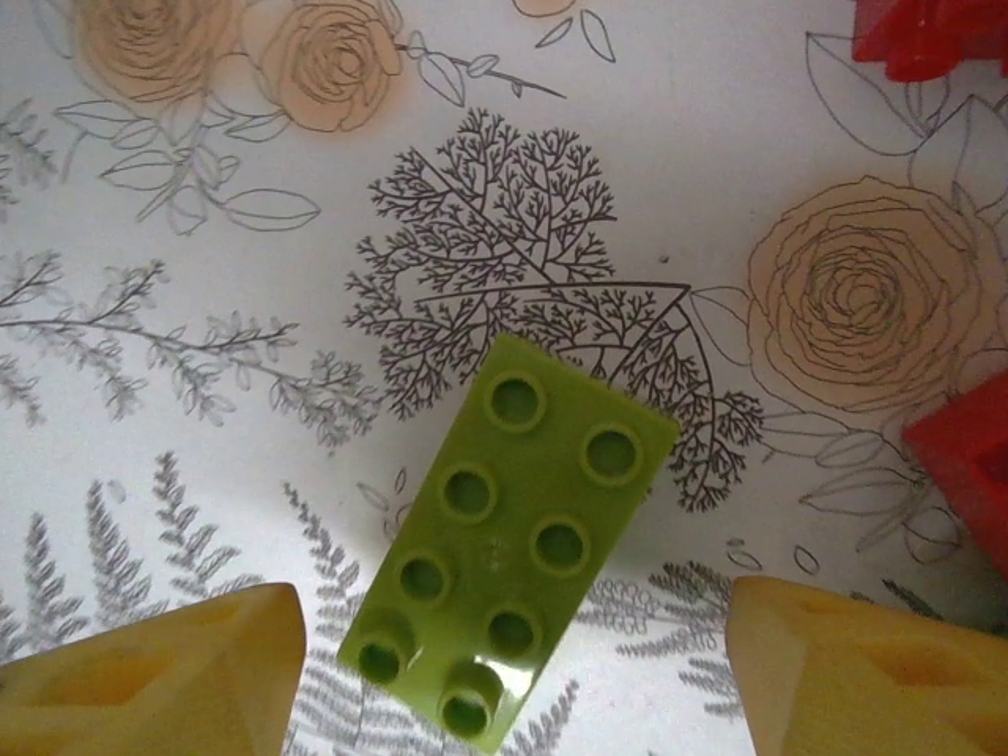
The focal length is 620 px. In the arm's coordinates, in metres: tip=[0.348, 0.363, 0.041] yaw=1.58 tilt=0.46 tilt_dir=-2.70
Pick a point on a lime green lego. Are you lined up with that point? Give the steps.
Lime green lego: pixel (512, 544)
Where the gripper would land: (520, 603)
Gap right in the image ≈ -0.001 m
Gap up in the image ≈ 0.009 m
Image right, in the arm's axes = (cos(yaw), sin(yaw)) = (cos(1.58), sin(1.58)) = (-0.009, 1.000)
Image up, in the arm's axes = (-sin(yaw), cos(yaw)) = (-1.000, -0.009)
Move = gap right × image right + gap up × image up = -0.001 × (-0.009, 1.000) + 0.009 × (-1.000, -0.009) = (-0.009, -0.001) m
New position = tip + move = (0.348, 0.363) + (-0.009, -0.001) = (0.339, 0.362) m
Length of the move = √((-0.009)² + (-0.001)²) = 0.009 m
Lined up (within 0.02 m)? 0.009 < 0.02, so yes
